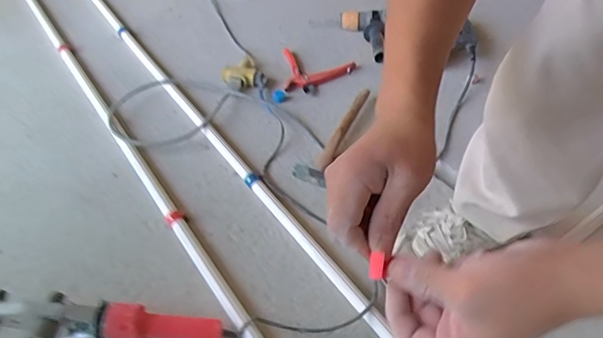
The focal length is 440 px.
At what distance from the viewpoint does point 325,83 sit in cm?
111.4

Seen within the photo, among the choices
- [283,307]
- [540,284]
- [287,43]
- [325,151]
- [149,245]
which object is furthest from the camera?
[287,43]

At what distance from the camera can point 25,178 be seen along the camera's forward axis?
885 millimetres

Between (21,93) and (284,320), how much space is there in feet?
2.84

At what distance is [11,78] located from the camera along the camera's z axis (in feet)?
3.62

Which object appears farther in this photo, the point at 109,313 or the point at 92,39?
the point at 92,39

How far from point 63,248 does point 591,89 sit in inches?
32.41

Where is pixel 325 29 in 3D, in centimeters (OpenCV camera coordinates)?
(6.8, -40.0, 126.3)

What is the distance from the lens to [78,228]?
0.82 m

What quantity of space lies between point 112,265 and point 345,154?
58.3cm

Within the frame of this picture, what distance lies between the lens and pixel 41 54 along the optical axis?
114.1 centimetres

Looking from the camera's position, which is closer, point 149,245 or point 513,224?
point 513,224

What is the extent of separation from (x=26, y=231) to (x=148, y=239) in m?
0.24

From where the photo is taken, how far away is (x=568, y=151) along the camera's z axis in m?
0.48

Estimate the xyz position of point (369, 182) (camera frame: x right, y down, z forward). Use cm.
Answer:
(5.2, 1.0, 33.5)

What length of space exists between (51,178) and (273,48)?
659mm

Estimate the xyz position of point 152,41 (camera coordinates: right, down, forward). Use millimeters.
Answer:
(-427, -366, 1249)

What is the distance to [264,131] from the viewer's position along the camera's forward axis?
975 millimetres

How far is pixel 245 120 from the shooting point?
996mm

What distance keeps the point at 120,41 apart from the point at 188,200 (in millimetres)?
660

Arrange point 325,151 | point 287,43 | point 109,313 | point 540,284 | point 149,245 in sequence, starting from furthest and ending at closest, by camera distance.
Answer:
point 287,43, point 325,151, point 149,245, point 109,313, point 540,284

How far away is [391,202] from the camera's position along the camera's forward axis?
0.34 meters

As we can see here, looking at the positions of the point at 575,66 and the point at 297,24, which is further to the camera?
the point at 297,24
